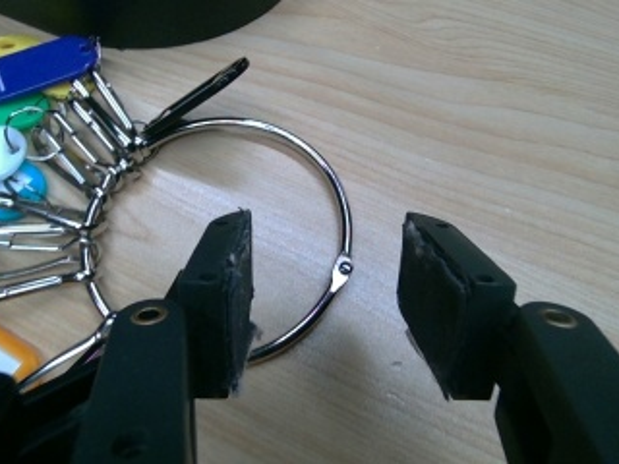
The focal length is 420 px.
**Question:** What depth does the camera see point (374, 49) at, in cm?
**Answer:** Approx. 18.6 cm.

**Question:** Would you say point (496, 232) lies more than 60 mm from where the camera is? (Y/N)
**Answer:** Y.

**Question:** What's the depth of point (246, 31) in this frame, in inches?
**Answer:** Approx. 7.2 in.

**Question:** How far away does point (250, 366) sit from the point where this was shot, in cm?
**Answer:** Approx. 11.9 cm.

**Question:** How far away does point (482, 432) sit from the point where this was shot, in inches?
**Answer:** Approx. 4.7 in.

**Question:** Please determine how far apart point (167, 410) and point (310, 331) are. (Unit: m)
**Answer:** Approx. 0.079 m.

